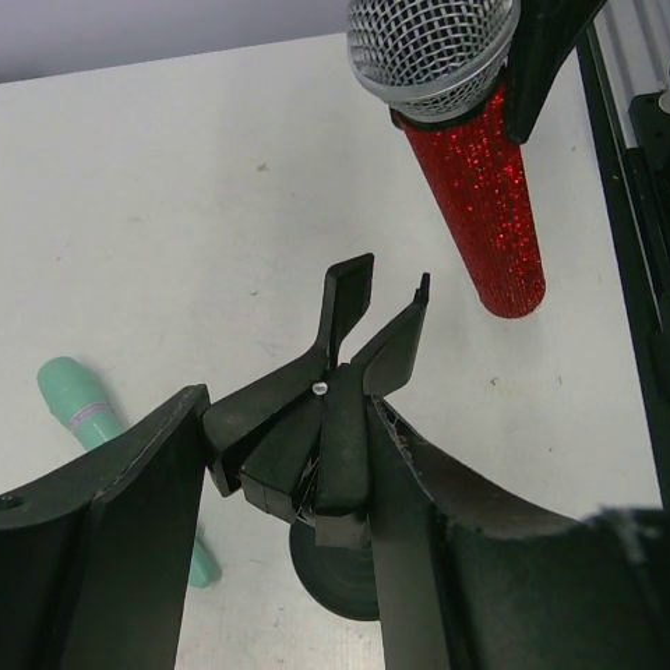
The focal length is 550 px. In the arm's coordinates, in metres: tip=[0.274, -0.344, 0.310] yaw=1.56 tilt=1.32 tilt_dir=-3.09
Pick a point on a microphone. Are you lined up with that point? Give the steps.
Microphone: at (432, 56)
Going straight down, the gripper lands at: (284, 404)
Gap right in the image ≈ 0.046 m
Gap up in the image ≈ 0.091 m
Image right, in the arm's axes = (cos(yaw), sin(yaw)) = (cos(1.56), sin(1.56)) = (0.011, 1.000)
Image up, in the arm's axes = (-sin(yaw), cos(yaw)) = (-1.000, 0.011)
Move = gap right × image right + gap up × image up = 0.046 × (0.011, 1.000) + 0.091 × (-1.000, 0.011) = (-0.090, 0.047) m
New position = tip + move = (0.274, -0.344) + (-0.090, 0.047) = (0.184, -0.297) m
Length of the move = √((-0.090)² + 0.047²) = 0.102 m
Lined up (within 0.02 m)? 0.102 ≥ 0.02, so no
